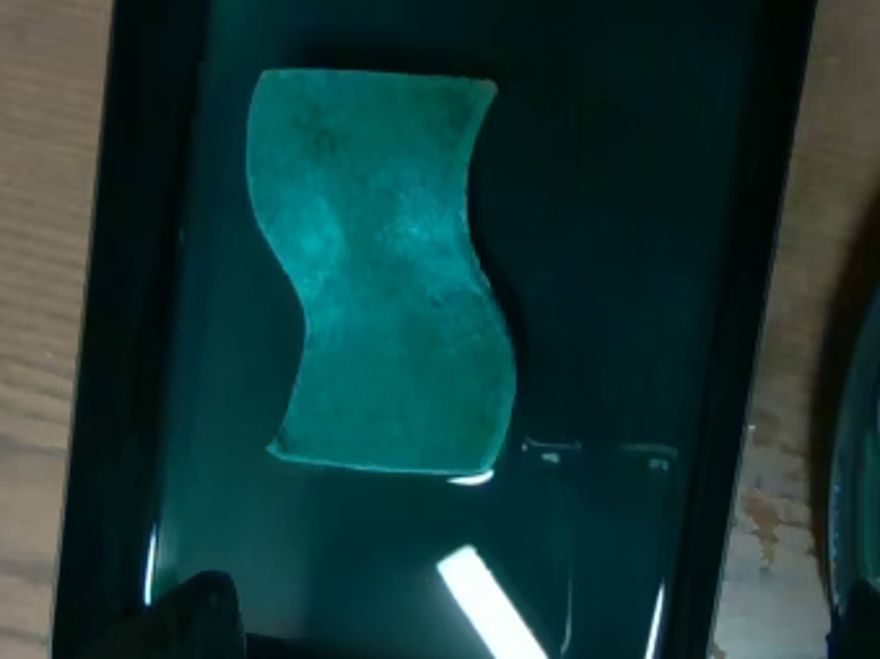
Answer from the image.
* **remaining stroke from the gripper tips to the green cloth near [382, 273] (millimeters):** 155
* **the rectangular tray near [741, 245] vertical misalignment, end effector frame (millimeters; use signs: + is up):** -21
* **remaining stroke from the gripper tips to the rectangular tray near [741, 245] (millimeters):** 174
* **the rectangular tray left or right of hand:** right
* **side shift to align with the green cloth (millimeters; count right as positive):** -45
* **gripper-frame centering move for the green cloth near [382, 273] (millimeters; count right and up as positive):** [-45, -23]
